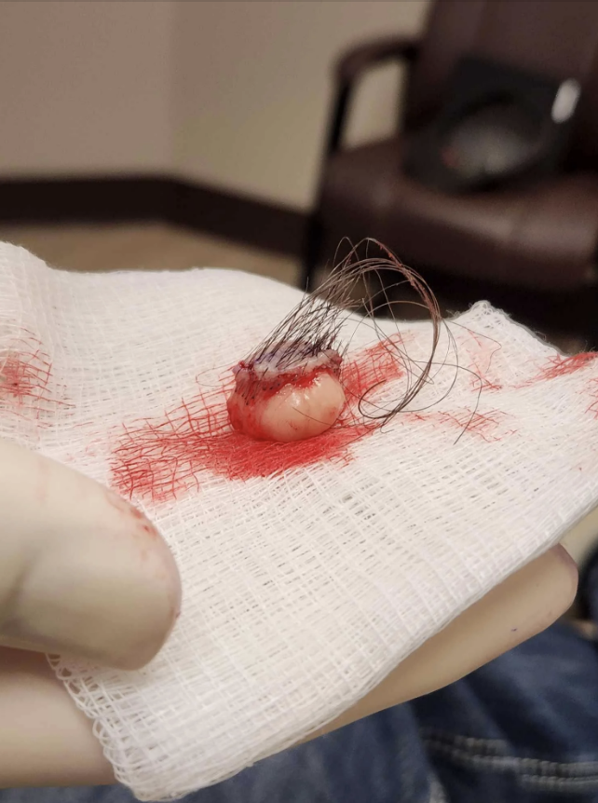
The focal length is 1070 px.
The distance from the camera to the chair leg at 311,251 comes out to 209cm.
The distance from the camera to the chair armrest at 375,55 comes out to 205cm.
The distance from the camera to the point at 414,253 comes out to 194cm.
The distance from the camera to the point at 290,358 comes out to 116cm.
The distance from the camera to the point at 286,17 comes out to 238cm.
